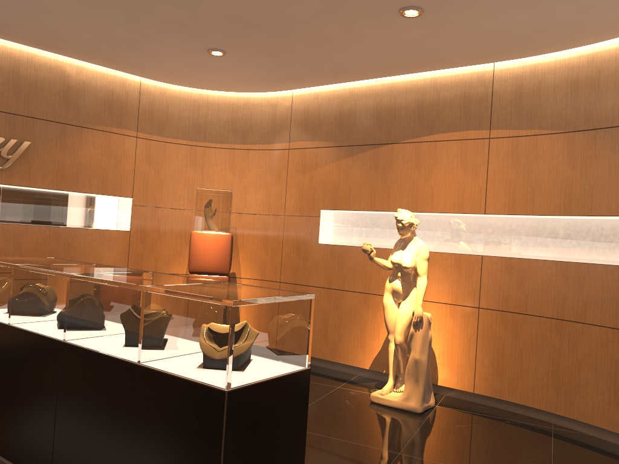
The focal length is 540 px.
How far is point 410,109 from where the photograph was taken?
5.76 m

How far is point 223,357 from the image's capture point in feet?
7.36

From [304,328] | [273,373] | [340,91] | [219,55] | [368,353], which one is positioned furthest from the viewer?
[340,91]

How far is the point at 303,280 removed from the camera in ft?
21.2

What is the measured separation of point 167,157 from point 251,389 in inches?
197

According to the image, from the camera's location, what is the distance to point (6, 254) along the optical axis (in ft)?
18.4

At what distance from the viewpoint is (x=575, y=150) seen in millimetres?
4716

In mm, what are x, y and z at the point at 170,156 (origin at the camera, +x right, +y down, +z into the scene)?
(-1763, -956, 6813)

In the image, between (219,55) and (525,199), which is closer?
(525,199)

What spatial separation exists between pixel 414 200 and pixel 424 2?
2203mm

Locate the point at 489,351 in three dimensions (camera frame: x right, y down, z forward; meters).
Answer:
(1.73, 1.15, 5.16)

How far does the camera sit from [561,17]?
13.4 ft

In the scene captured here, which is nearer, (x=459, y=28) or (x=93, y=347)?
(x=93, y=347)

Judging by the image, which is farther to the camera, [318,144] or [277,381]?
[318,144]

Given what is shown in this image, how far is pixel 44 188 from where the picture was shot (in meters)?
5.85

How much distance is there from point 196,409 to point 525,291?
12.0ft

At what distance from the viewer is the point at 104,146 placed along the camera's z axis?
629cm

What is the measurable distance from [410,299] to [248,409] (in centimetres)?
295

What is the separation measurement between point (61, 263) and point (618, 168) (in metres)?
4.37

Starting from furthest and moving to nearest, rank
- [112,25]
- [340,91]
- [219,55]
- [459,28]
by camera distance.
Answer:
[340,91], [219,55], [112,25], [459,28]

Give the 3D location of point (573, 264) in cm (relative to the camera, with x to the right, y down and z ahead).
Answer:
(230, 29, 467)

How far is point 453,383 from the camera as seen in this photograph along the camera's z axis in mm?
5342

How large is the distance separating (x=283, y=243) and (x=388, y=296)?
1934 millimetres
